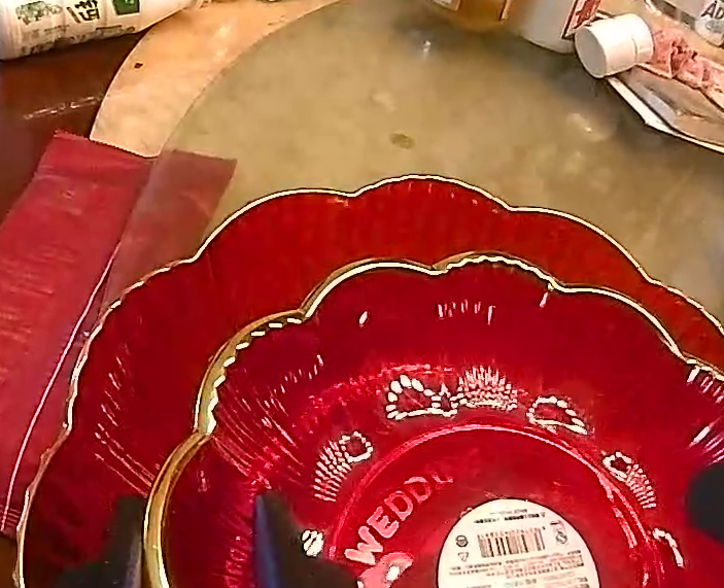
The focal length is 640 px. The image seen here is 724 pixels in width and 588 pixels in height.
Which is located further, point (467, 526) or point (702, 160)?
point (702, 160)

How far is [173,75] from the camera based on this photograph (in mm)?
341

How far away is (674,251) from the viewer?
354 millimetres

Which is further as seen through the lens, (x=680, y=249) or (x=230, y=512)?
(x=680, y=249)

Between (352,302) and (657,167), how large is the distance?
1.156ft

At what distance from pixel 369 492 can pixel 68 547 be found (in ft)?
0.243

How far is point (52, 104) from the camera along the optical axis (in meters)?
0.302

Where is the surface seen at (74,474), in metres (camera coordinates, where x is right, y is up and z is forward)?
(-0.052, -0.033, 0.104)

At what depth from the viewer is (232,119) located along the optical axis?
0.297 meters

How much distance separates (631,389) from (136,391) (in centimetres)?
13.5

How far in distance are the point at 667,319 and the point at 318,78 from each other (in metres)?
0.241

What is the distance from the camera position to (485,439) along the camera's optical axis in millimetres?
166

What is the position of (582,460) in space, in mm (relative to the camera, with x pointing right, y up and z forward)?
(64, -45, 169)

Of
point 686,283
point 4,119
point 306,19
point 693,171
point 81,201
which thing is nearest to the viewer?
point 81,201

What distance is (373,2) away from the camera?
421 mm

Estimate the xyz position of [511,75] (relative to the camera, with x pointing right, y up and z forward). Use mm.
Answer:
(114, 156, 436)

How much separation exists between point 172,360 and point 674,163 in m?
0.415

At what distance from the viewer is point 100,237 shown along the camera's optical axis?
224 mm

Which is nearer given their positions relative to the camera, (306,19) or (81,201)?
(81,201)

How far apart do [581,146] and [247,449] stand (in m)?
0.343

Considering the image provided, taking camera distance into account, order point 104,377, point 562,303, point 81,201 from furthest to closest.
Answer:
1. point 81,201
2. point 562,303
3. point 104,377

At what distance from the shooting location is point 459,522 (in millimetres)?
149

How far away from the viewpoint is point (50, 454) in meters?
0.101
